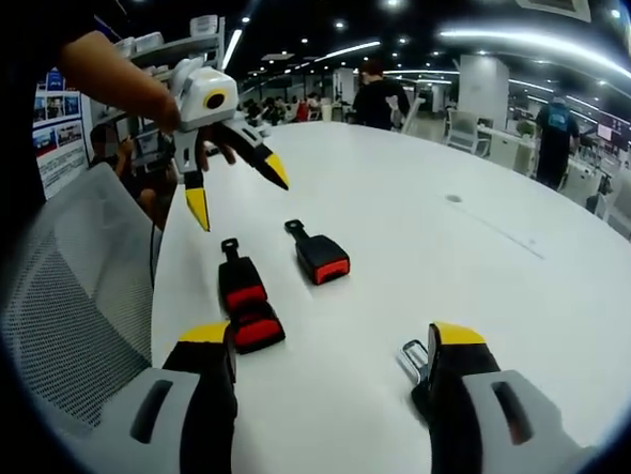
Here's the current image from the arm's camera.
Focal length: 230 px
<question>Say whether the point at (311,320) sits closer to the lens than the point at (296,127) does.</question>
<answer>Yes</answer>
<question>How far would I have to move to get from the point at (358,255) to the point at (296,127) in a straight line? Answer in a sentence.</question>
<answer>They're about 138.8 cm apart.</answer>
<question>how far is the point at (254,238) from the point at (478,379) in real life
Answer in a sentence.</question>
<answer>They're about 36.2 cm apart.</answer>
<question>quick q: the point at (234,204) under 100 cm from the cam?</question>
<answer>Yes</answer>
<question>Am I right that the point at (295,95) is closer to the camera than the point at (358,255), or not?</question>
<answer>No</answer>
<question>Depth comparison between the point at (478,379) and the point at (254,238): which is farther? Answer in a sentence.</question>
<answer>It would be the point at (254,238).</answer>
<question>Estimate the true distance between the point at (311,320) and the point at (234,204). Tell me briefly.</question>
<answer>Roughly 34.5 cm in a straight line.</answer>
